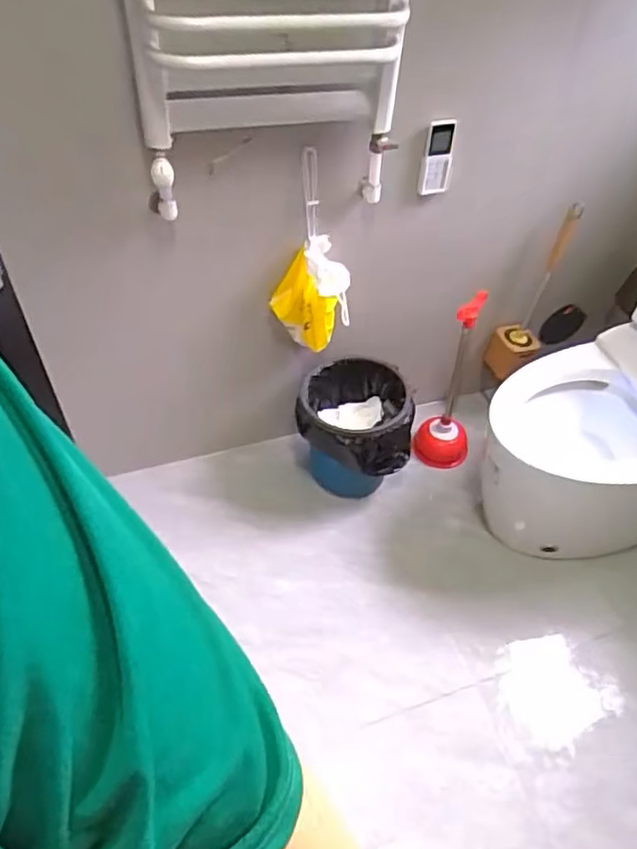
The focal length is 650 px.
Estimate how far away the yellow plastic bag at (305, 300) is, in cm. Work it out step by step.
Edge pixels: (300, 248), (318, 352)
Actual span ~ 22.4 cm
Apparent span = sqrt((318 - 300)**2 + (352 - 248)**2) = 106 px
Depth = focal length * actual span / apparent span = 650 * 22.4 / 106 = 137.4 cm
